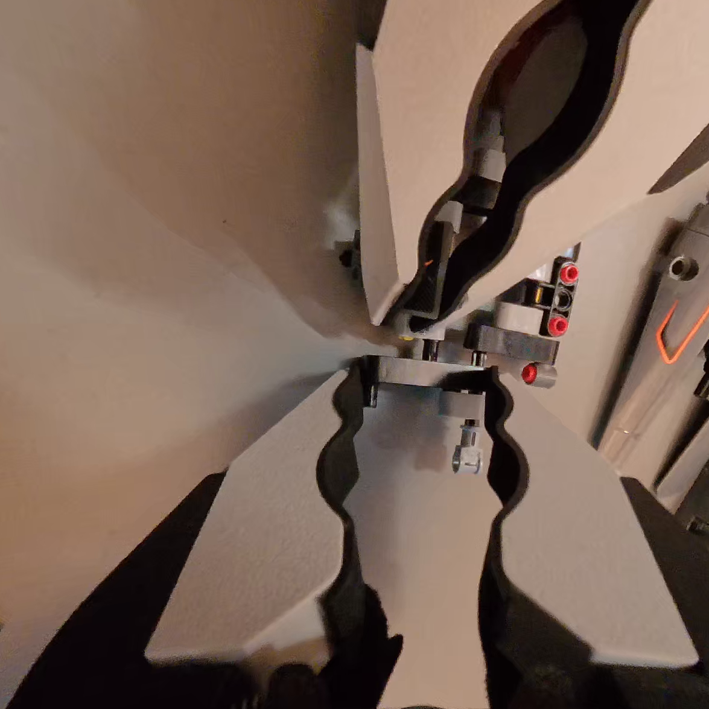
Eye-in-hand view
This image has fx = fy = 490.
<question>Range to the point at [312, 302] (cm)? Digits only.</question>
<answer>15.5</answer>
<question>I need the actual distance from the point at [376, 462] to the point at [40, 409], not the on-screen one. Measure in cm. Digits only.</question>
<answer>9.7</answer>
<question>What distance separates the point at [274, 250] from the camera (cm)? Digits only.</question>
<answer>15.3</answer>
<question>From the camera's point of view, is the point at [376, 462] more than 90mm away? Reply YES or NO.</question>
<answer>YES</answer>
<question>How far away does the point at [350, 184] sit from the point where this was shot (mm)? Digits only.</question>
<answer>154</answer>
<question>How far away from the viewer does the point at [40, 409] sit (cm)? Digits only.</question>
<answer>14.9</answer>
